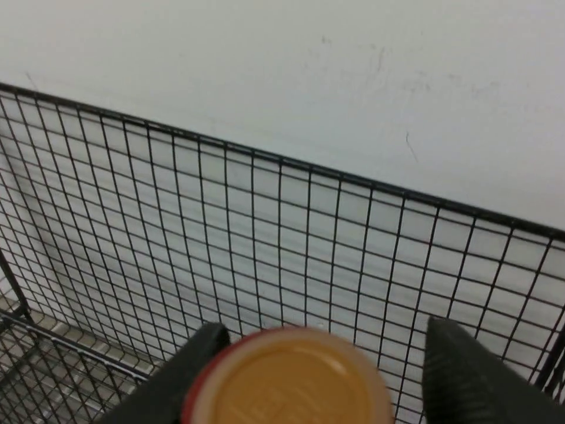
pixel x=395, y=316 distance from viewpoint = 29.3 cm
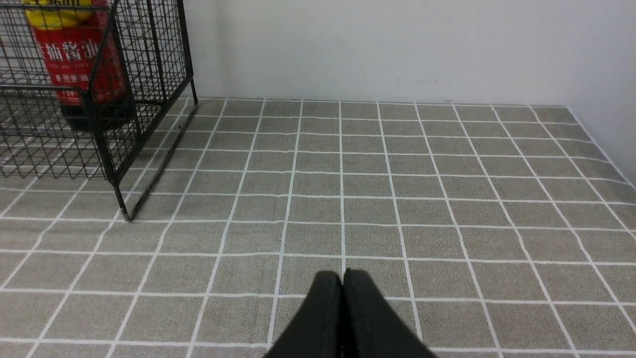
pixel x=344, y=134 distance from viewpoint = 53.0 cm
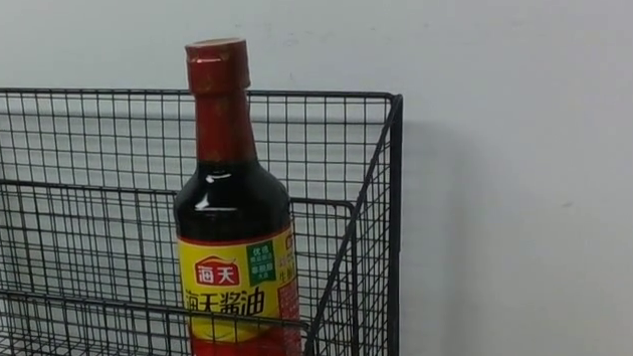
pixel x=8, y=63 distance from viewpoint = 68.3 cm
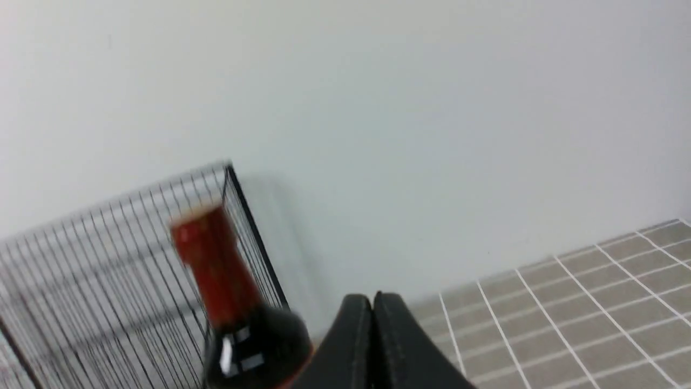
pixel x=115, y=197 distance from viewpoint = 59.5 cm
